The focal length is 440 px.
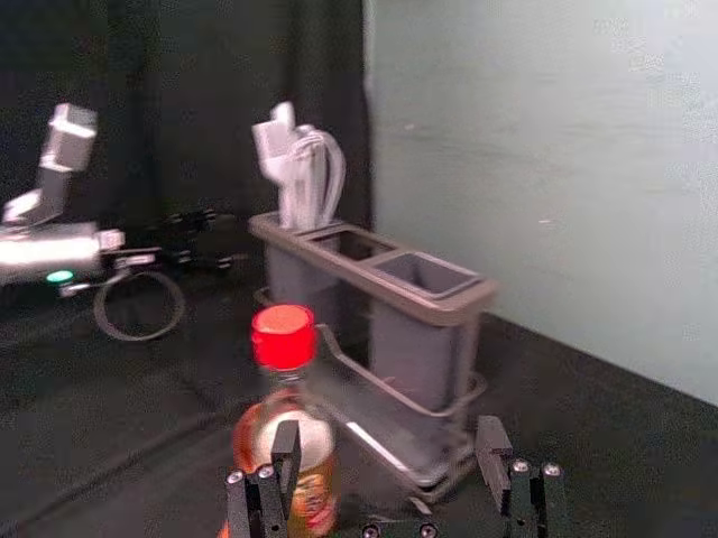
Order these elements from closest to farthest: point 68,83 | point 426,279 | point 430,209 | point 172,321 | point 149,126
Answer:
point 426,279
point 172,321
point 68,83
point 149,126
point 430,209

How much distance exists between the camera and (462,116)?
0.855 m

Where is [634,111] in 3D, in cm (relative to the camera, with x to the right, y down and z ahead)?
(41.0, -23.6, 65.0)

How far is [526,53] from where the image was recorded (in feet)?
2.412

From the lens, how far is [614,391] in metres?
0.440

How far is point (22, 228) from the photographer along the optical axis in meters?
0.410

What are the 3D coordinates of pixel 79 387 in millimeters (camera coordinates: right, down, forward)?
(-287, 120, 449)

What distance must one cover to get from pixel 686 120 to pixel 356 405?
603 millimetres

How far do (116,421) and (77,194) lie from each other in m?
0.574

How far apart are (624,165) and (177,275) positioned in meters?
0.663

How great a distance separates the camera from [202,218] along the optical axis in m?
0.533

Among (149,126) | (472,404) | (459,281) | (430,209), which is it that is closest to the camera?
(459,281)

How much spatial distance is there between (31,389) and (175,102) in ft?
1.961

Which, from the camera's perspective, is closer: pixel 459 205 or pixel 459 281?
pixel 459 281

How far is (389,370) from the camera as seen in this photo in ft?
1.068

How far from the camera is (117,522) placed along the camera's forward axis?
0.322 metres

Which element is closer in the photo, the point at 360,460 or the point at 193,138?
the point at 360,460

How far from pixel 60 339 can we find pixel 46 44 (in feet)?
1.663

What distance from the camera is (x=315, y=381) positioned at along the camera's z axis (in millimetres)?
440

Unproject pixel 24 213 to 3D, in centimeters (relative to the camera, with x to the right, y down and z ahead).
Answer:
(-30.2, -5.1, 39.5)

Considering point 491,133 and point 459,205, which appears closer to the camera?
point 491,133

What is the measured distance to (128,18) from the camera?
756 mm

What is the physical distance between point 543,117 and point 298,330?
695 millimetres
